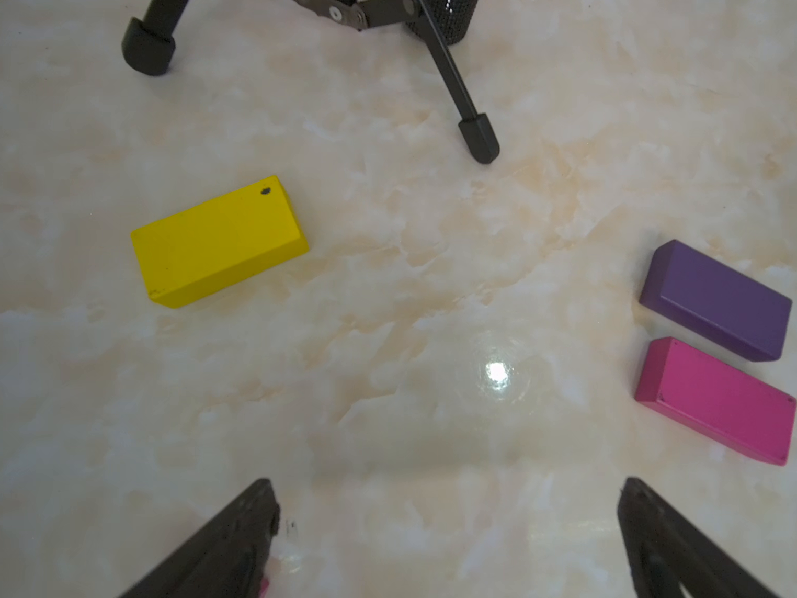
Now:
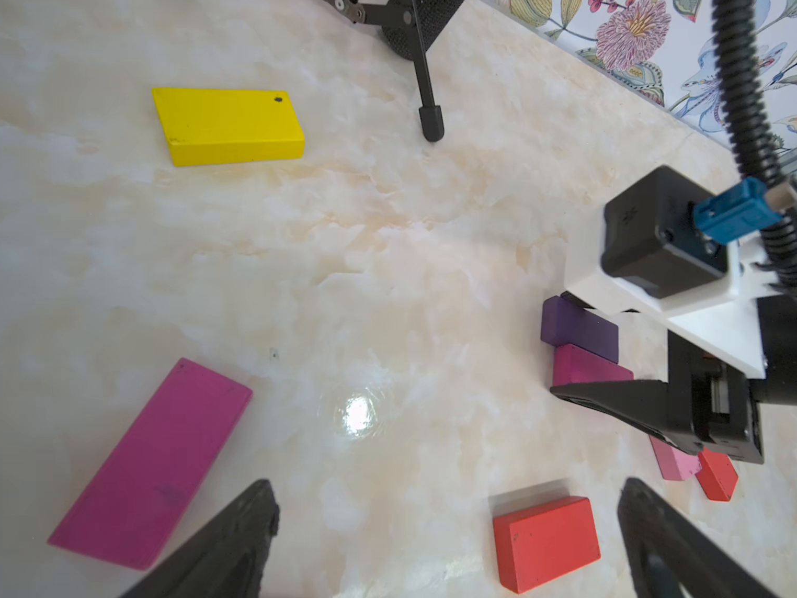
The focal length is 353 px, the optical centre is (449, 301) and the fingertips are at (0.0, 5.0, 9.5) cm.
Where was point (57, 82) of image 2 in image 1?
[66, 247]
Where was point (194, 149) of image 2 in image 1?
[177, 293]
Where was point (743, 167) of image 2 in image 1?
out of view
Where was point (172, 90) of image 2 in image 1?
[151, 227]
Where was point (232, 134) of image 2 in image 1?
[214, 262]
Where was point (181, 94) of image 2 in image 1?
[159, 230]
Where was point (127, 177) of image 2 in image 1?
[132, 335]
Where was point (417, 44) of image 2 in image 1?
[433, 37]
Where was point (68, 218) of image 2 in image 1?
[85, 400]
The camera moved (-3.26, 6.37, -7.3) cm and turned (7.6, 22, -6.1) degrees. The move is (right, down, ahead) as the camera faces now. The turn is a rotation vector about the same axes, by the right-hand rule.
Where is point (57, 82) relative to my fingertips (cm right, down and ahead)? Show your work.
Match in image 1: (66, 247)
Lens distortion: small
With the camera's turn undone = (66, 247) rotated by (-7.6, -22, 6.1) degrees = (-438, 183)
Parallax in x = -438 - 57 = -495 px
Pixels from centre = -438 - 449 = -887 px
Depth = (focal length * move right - pixels from centre * move ahead) / parallax = (353 * (-3.26) - (-887) * (-7.3)) / (-495) = (-1150.78 - 6475.1) / (-495) = -7625.88 / (-495) = 15.4 cm
Right of the camera ≈ -17.2 cm
Down from the camera ≈ -8.9 cm
From the fingertips = (right, down, depth) - fingertips = (-17.2, -8.9, 15.4) - (0.0, 5.0, 9.5) = (-17.2, -13.9, 5.9) cm
Between the fingers? no
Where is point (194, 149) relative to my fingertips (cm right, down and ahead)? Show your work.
Match in image 1: (177, 293)
Lens distortion: small
With the camera's turn undone = (177, 293) rotated by (-7.6, -22, 6.1) degrees = (-151, 294)
Parallax in x = -151 - 194 = -345 px
Pixels from centre = -151 - 449 = -600 px
Depth = (focal length * move right - pixels from centre * move ahead) / parallax = (353 * (-3.26) - (-600) * (-7.3)) / (-345) = (-1150.78 - 4380) / (-345) = -5530.78 / (-345) = 16.0 cm
Right of the camera ≈ -11.6 cm
Down from the camera ≈ -6.4 cm
From the fingertips = (right, down, depth) - fingertips = (-11.6, -6.4, 16.0) - (0.0, 5.0, 9.5) = (-11.6, -11.4, 6.5) cm
Between the fingers? no
